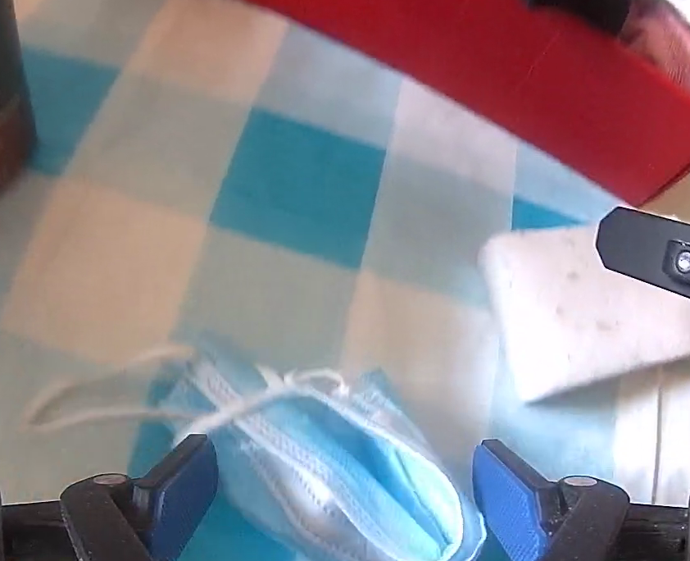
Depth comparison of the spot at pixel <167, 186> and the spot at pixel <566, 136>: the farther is the spot at pixel <566, 136>.
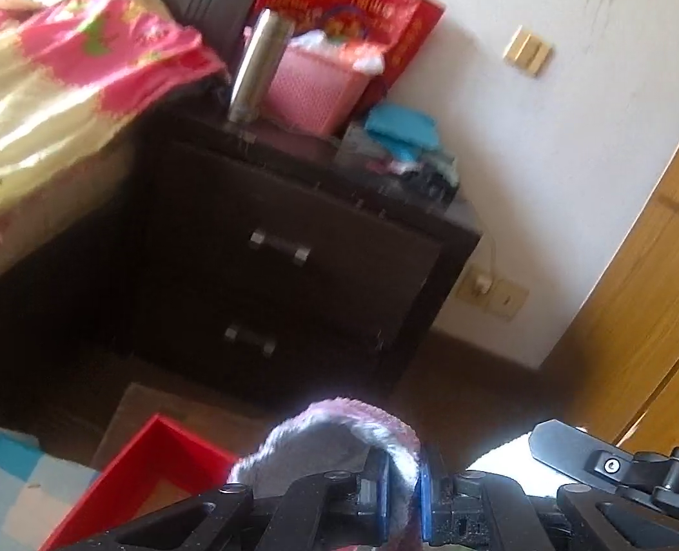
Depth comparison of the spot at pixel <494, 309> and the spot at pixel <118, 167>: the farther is the spot at pixel <494, 309>.
